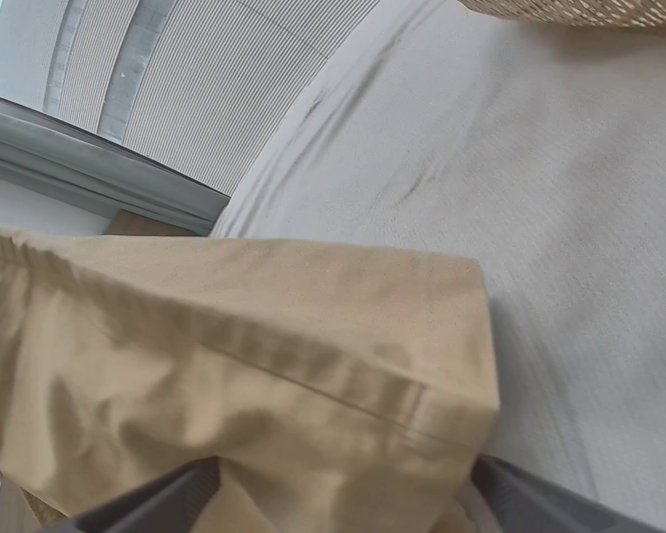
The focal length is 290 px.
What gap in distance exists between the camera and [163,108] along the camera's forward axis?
108.3 centimetres

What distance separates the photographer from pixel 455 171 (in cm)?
17.3

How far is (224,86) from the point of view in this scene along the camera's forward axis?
3.498ft

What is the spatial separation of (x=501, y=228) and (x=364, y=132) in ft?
0.775

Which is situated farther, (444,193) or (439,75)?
(439,75)

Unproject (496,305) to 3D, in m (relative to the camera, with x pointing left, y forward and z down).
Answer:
(-0.073, 0.117, 0.015)

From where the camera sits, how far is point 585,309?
8.4 cm

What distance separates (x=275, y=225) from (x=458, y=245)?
356 mm

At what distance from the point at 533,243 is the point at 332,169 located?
0.905 feet

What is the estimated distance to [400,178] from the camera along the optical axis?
0.727 ft

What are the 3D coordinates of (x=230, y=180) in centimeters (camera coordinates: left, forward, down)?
(49.2, 136.3, -42.2)

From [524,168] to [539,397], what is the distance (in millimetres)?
110

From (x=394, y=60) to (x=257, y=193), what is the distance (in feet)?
1.467

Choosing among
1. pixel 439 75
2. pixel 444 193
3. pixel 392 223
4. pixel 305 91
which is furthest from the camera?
pixel 305 91

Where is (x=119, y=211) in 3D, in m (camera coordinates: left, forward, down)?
(1.037, 1.244, -0.301)

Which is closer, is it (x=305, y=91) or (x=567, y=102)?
(x=567, y=102)

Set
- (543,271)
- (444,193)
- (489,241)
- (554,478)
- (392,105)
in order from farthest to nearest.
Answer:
(392,105) > (444,193) > (489,241) > (543,271) > (554,478)

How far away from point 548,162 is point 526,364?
0.097 meters

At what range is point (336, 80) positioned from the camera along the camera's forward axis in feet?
1.921

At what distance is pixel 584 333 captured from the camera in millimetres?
81

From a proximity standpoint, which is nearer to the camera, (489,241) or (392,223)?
(489,241)

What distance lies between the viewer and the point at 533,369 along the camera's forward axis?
0.301 ft

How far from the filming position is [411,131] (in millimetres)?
238
